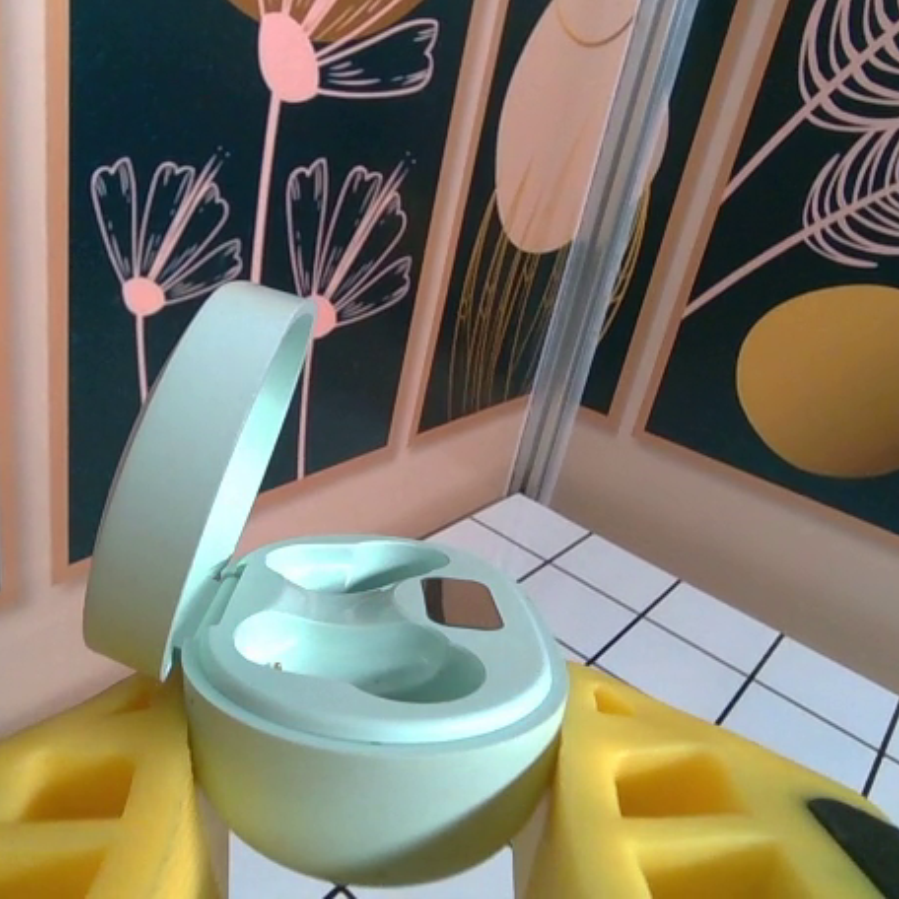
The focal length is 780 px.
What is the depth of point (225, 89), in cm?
42.4
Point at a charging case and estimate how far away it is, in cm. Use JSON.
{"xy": [363, 779], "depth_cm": 6.4}
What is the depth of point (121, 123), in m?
0.387
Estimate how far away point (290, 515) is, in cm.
62.5
